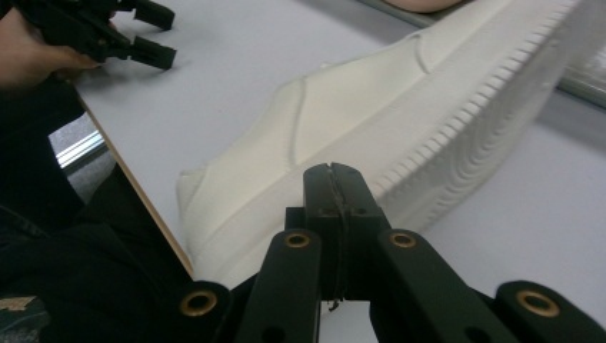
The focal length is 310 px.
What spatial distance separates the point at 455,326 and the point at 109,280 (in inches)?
12.16

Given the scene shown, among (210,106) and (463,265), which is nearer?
(463,265)

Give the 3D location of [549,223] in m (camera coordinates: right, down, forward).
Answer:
(0.158, 0.033, 0.195)

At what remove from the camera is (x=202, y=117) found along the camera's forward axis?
0.926 feet

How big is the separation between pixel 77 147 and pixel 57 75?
96.9cm

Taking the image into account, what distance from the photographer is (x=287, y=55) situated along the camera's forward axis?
1.038ft

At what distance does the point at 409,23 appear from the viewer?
0.32 meters

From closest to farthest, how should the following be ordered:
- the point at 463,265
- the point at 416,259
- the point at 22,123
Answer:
the point at 416,259 < the point at 463,265 < the point at 22,123

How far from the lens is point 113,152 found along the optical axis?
0.27 m

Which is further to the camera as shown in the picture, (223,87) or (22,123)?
(22,123)

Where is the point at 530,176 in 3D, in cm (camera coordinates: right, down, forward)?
(15.9, 0.3, 21.4)

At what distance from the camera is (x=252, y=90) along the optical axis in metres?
0.29

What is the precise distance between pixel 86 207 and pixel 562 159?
1.501 ft

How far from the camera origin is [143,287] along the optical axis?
278 millimetres

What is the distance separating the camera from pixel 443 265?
0.06 metres

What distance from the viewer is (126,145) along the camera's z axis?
10.80 inches

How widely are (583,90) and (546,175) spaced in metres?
0.09
